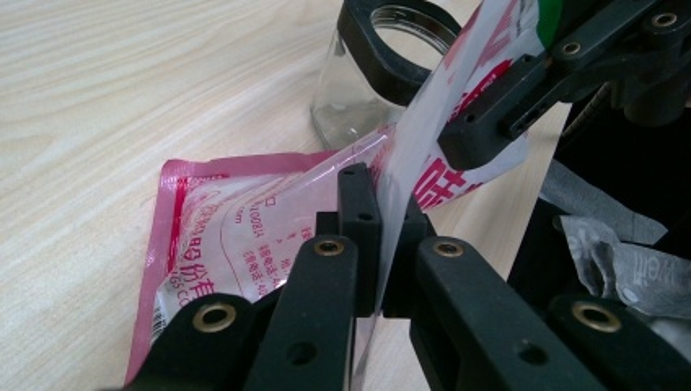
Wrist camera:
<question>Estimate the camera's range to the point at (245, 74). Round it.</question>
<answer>About 25 centimetres from the camera.</answer>
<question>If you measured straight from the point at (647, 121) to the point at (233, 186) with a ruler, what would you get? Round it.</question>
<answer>My estimate is 22 centimetres.</answer>
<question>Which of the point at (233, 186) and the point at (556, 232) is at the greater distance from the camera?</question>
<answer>That's the point at (556, 232).</answer>
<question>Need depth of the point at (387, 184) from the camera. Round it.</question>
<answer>Close to 9 centimetres.</answer>
